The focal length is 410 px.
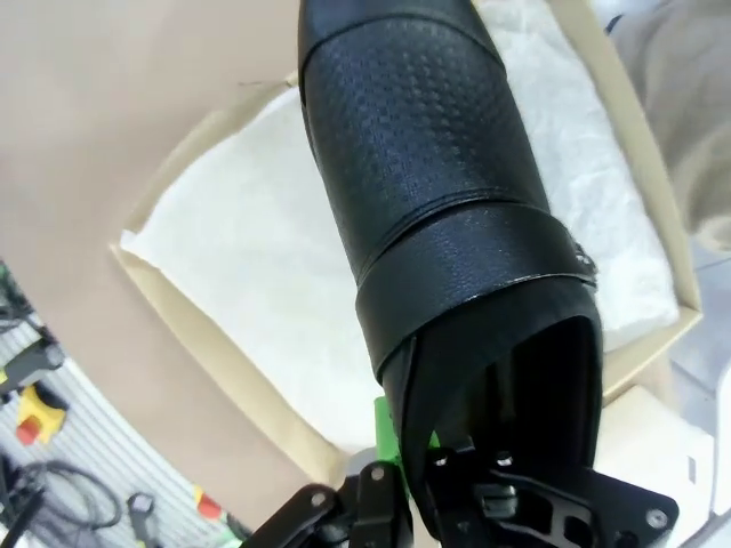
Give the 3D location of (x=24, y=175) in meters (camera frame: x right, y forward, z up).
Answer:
(-0.365, 0.307, 0.127)

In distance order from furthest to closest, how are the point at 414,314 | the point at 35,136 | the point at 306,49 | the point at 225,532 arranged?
the point at 225,532 > the point at 35,136 > the point at 306,49 > the point at 414,314

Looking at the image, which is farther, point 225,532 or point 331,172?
point 225,532

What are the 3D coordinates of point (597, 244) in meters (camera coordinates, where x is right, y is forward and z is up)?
(0.170, 0.280, 0.039)

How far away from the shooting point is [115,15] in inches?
10.41

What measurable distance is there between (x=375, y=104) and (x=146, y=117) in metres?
0.307

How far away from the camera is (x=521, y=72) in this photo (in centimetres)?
23.9

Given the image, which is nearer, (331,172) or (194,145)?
(331,172)

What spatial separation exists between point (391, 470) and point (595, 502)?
0.052 m

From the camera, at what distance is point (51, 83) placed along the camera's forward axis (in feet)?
0.914

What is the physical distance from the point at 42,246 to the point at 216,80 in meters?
0.255

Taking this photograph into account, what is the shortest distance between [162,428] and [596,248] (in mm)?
490

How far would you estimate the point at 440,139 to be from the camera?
0.101 m

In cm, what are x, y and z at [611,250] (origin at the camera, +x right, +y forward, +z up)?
(18.3, 28.0, 3.6)

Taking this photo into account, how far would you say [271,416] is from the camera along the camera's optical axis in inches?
16.71

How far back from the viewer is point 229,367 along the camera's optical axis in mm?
401

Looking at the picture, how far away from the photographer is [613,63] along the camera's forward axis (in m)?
0.210

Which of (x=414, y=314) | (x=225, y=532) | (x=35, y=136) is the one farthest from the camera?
(x=225, y=532)

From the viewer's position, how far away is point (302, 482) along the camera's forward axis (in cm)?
47.6

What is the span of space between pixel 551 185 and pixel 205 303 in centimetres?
30.2

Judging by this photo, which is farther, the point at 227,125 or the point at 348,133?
the point at 227,125

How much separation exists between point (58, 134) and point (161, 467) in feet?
1.825

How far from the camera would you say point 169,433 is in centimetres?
43.7
